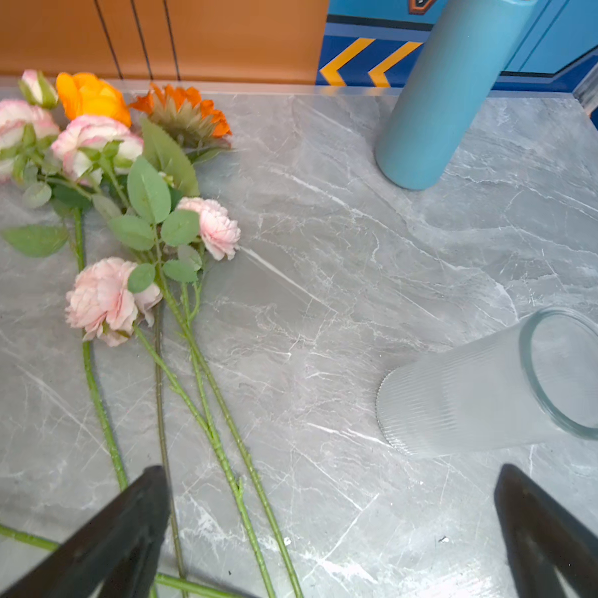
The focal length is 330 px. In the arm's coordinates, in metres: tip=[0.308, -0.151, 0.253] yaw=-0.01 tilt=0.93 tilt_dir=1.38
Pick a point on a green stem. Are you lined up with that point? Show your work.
Green stem: pixel (157, 374)
Going straight down, the gripper lands at: (269, 472)
Gap right in the image ~ -0.108 m
Gap up in the image ~ 0.077 m
Image right, in the arm's axes = (cos(yaw), sin(yaw)) = (cos(-0.01), sin(-0.01)) = (1.000, -0.010)
Image up, in the arm's axes = (-sin(yaw), cos(yaw)) = (0.010, 1.000)
Move = gap right * image right + gap up * image up = -0.108 * (1.000, -0.010) + 0.077 * (0.010, 1.000) = (-0.107, 0.078) m
Goal = tip + move = (0.308, -0.151) + (-0.107, 0.078) = (0.201, -0.073) m
Length of the move = sqrt((-0.107)**2 + 0.078**2) = 0.132 m
Lined up (within 0.02 m)? 0.132 >= 0.02, so no
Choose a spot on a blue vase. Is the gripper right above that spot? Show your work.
Blue vase: pixel (476, 34)
Going straight down, the gripper lands at: (269, 472)
Gap right in the image ~ 0.151 m
Gap up in the image ~ 0.339 m
Image right, in the arm's axes = (cos(yaw), sin(yaw)) = (cos(-0.01), sin(-0.01)) = (1.000, -0.010)
Image up, in the arm's axes = (-sin(yaw), cos(yaw)) = (0.010, 1.000)
Move = gap right * image right + gap up * image up = 0.151 * (1.000, -0.010) + 0.339 * (0.010, 1.000) = (0.154, 0.337) m
Goal = tip + move = (0.308, -0.151) + (0.154, 0.337) = (0.462, 0.186) m
Length of the move = sqrt(0.154**2 + 0.337**2) = 0.371 m
Lined up (within 0.02 m)? 0.371 >= 0.02, so no
